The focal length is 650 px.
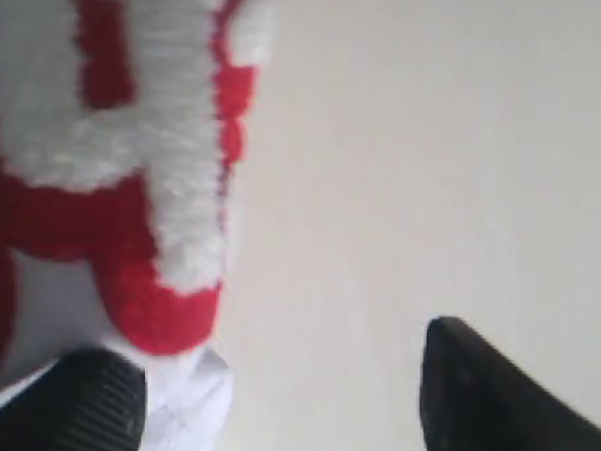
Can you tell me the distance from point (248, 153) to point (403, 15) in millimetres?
93

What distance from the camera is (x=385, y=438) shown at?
34.2 centimetres

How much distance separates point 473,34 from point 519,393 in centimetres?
24.5

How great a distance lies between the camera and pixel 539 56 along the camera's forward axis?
1.110 ft

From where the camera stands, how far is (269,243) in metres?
0.27

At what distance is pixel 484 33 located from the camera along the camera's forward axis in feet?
1.01

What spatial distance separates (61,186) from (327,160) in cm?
18.0

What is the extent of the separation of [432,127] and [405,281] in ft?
0.25

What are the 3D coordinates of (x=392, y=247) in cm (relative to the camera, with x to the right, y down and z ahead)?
(4.3, 1.0, 31.1)

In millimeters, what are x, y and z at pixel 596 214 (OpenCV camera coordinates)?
(185, -8, 416)

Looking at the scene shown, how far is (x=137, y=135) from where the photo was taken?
0.10 metres

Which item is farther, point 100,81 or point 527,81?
point 527,81

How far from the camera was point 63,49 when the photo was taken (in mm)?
103

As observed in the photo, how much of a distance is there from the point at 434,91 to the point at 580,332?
0.23 m

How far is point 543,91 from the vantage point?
349 millimetres

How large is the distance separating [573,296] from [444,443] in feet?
1.14

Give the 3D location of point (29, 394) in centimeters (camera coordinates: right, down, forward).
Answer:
(-3.6, 2.2, 8.7)

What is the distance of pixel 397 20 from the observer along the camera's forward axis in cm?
27.3

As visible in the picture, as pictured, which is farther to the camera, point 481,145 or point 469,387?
point 481,145

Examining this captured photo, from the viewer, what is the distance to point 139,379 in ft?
0.37

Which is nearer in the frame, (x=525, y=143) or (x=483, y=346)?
(x=483, y=346)
